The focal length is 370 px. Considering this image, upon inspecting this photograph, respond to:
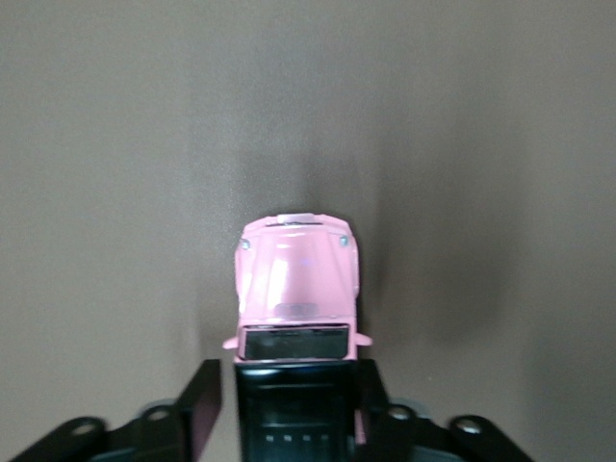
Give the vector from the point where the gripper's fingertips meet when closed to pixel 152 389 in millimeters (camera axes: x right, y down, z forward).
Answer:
(-62, 8, 4)

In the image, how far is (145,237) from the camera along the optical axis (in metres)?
0.164

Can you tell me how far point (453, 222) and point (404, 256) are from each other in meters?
0.025

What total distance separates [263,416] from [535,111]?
0.159 metres

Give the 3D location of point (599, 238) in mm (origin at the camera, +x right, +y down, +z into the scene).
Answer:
(122, 1, 157)

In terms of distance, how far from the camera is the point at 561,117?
0.154 metres

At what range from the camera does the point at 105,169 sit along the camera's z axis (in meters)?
0.162

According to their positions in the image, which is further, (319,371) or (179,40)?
(179,40)

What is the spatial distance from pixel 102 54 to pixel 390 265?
0.504 feet

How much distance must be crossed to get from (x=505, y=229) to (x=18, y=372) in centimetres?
22.7

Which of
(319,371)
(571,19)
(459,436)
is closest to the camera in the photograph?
(459,436)

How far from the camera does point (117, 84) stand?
159 mm

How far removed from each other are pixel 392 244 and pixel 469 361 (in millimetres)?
62

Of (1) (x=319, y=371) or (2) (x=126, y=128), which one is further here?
(2) (x=126, y=128)

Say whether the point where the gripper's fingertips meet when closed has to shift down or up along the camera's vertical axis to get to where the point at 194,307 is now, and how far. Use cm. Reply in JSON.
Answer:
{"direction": "up", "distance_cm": 3.0}

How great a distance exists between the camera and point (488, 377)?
0.163 m

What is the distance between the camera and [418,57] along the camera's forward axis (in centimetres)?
15.5

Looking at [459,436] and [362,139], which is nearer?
[459,436]

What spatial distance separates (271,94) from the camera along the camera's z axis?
0.158m

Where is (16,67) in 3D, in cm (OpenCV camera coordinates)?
(-12.7, -7.2, 16.0)

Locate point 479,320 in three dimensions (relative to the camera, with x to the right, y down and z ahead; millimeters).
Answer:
(74, 37, 162)

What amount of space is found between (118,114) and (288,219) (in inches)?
3.46

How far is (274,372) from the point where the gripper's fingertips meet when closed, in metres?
0.048

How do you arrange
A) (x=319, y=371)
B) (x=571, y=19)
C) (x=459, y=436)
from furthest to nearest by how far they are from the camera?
(x=571, y=19) > (x=319, y=371) > (x=459, y=436)

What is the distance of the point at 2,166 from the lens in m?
0.164

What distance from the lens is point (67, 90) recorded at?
0.160 m

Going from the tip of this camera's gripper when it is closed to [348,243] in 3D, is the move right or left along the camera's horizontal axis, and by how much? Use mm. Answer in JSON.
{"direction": "right", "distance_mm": 25}
